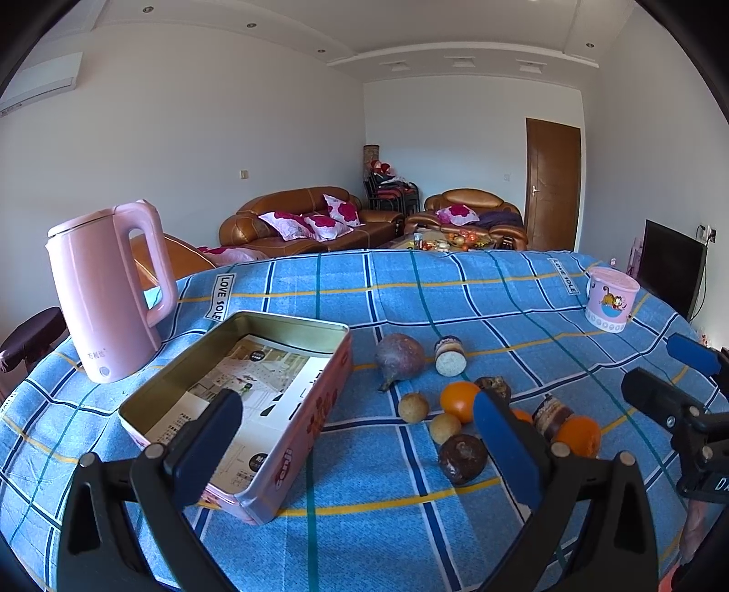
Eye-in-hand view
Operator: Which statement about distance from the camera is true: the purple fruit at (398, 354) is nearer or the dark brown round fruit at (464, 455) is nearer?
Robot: the dark brown round fruit is nearer
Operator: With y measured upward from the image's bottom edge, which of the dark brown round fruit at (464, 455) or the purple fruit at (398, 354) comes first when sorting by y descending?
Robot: the purple fruit
